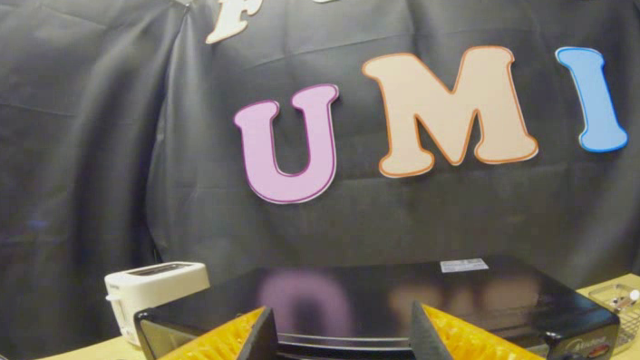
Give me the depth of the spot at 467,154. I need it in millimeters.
546 millimeters
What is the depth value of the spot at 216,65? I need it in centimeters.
85.9 centimeters
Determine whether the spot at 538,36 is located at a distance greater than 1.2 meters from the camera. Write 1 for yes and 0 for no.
0
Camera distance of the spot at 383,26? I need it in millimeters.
650 millimeters
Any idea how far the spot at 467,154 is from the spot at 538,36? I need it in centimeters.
42.8 centimeters
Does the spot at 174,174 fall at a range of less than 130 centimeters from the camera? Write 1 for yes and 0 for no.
1
